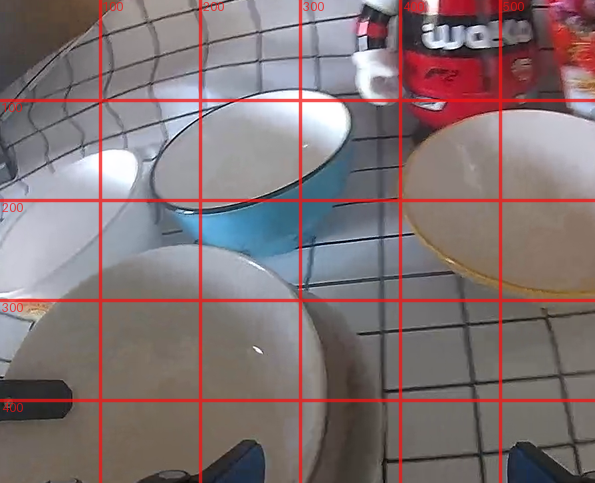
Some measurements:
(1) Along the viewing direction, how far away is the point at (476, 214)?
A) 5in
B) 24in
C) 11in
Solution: C) 11in
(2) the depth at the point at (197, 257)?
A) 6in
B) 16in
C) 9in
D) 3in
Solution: C) 9in
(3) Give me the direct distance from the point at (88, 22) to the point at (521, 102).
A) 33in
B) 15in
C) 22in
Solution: B) 15in
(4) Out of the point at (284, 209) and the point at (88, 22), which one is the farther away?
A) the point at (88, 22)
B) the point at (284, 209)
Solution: A) the point at (88, 22)
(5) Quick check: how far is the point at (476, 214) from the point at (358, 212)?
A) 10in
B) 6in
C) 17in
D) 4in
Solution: D) 4in
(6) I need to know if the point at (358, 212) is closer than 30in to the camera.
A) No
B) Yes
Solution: B) Yes
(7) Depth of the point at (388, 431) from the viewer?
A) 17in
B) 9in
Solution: B) 9in
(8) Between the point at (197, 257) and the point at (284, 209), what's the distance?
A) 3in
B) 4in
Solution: A) 3in
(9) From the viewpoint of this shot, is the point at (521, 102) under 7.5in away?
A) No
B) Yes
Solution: A) No
